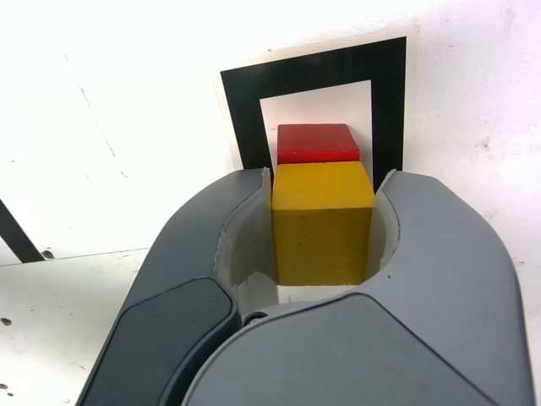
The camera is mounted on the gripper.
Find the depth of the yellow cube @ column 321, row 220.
It's about 11.6 cm away.

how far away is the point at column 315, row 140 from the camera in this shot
Close to 16.7 cm.

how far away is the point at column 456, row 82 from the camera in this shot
17.7 cm, roughly.

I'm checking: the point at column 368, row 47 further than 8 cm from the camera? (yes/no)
yes

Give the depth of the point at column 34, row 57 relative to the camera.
17.6 cm from the camera.

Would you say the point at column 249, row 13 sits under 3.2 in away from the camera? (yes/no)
no

